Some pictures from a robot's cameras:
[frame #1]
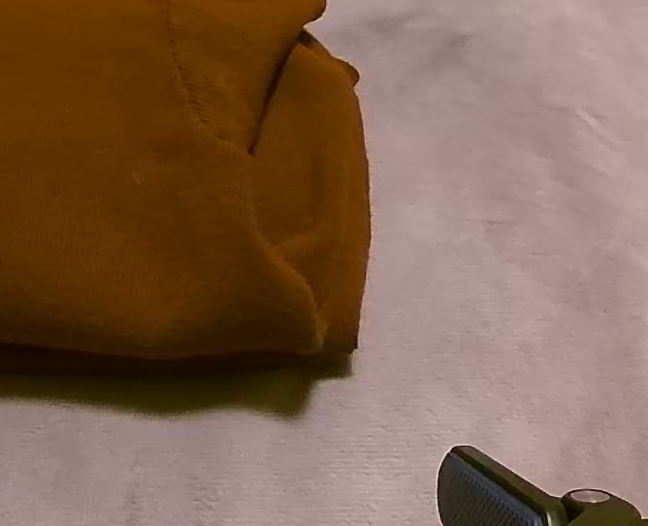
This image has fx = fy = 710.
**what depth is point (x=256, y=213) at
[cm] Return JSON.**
{"estimate_cm": 22.6}

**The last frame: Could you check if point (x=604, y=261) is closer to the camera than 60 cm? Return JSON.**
{"estimate": true}

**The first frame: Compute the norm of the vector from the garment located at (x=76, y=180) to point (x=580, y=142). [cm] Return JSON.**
{"estimate_cm": 25.1}

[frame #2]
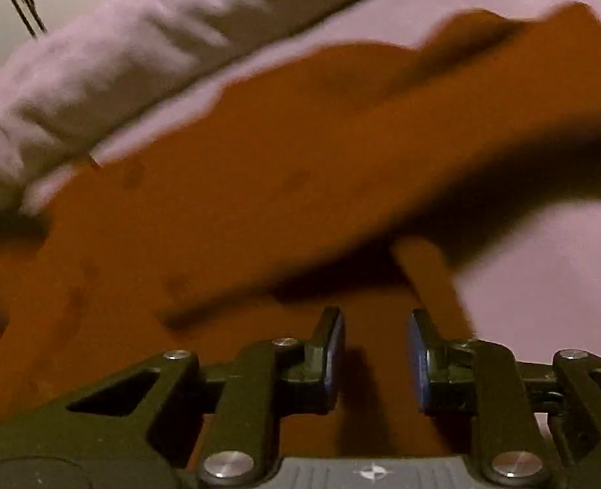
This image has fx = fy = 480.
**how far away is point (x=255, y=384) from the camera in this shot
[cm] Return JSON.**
{"estimate_cm": 8.3}

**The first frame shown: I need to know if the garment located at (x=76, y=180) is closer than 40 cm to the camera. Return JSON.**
{"estimate": true}

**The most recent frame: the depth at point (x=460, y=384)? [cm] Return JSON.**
{"estimate_cm": 8.8}

